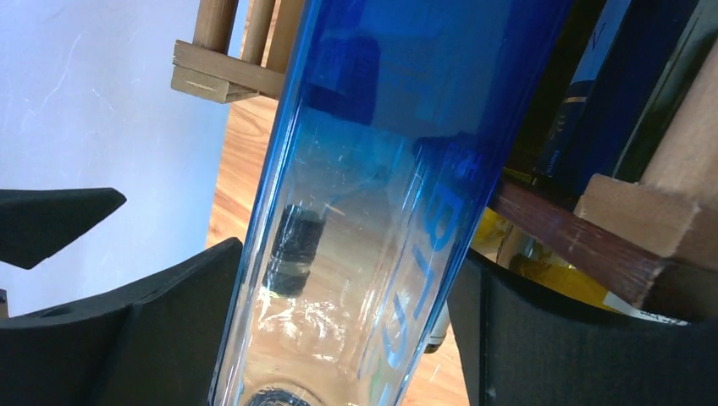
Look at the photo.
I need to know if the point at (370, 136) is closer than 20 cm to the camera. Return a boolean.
true
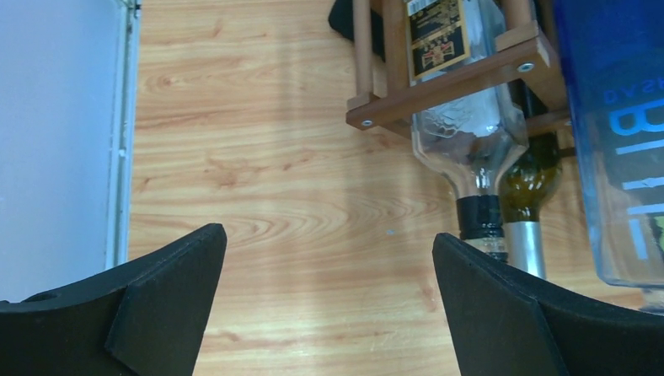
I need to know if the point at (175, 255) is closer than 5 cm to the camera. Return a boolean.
false
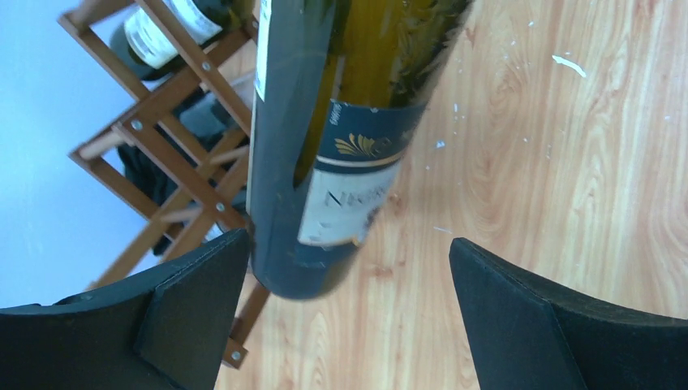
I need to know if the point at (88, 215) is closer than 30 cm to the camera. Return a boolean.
false
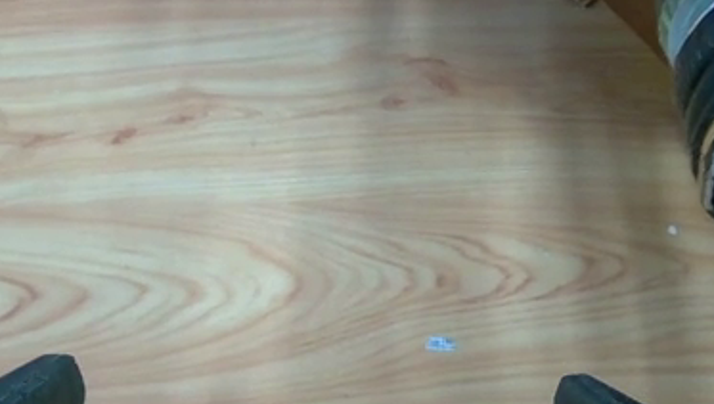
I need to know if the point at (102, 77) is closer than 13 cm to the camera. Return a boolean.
false
